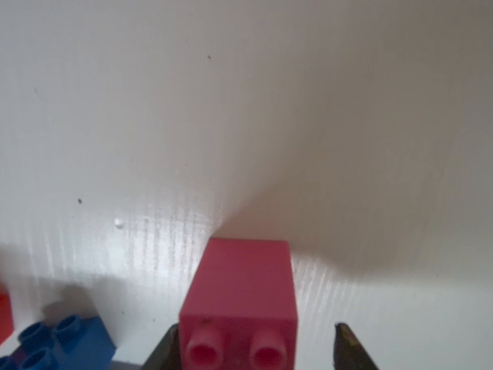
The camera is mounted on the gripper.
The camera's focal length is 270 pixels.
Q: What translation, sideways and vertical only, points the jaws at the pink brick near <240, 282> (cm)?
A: Translate 0.6 centimetres left and 2.7 centimetres up.
